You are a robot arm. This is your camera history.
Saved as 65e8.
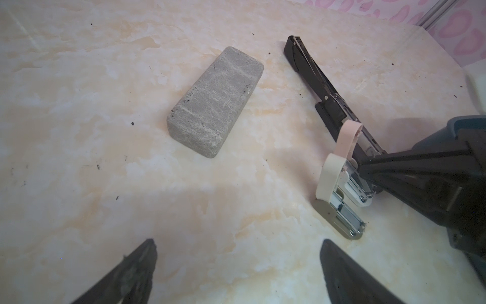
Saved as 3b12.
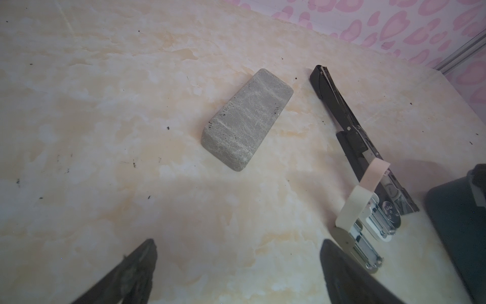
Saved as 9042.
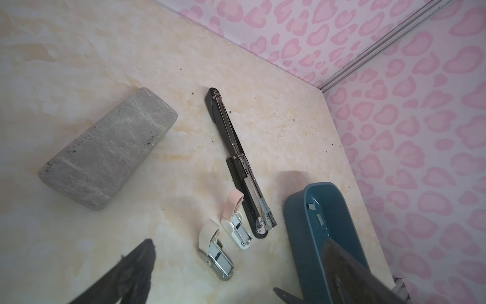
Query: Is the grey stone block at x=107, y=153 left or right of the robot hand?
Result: left
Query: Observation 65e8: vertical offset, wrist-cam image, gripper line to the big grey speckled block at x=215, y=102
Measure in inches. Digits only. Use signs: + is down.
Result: -2
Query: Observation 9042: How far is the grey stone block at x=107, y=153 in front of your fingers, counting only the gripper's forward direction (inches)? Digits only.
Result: 5
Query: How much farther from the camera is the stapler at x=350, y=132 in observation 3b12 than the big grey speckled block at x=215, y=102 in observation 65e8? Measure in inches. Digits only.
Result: 3
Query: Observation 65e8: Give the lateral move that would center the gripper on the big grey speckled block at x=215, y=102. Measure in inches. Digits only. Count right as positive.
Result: -1
